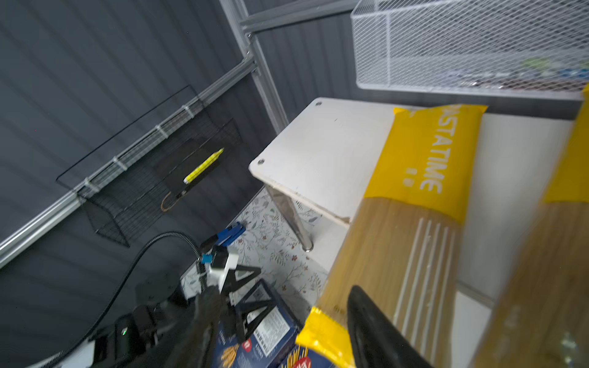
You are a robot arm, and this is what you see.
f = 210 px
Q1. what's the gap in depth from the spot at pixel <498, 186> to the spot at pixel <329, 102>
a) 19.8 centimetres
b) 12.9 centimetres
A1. a)

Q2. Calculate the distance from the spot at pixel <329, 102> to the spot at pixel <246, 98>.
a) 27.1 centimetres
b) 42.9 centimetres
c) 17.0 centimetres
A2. b)

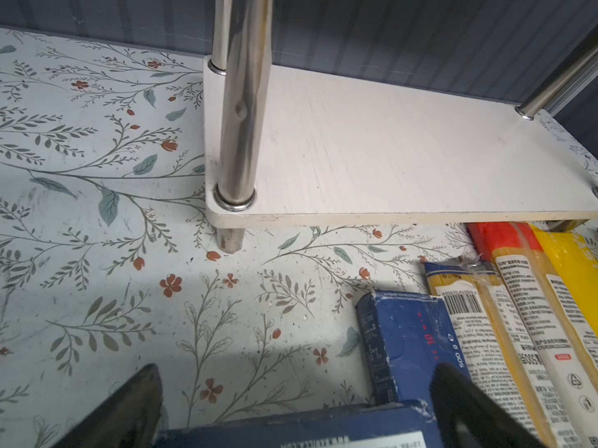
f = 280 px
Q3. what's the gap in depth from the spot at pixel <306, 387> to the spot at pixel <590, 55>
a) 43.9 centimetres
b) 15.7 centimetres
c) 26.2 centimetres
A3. b)

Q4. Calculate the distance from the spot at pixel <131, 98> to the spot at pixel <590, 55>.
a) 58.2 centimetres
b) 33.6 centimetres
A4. a)

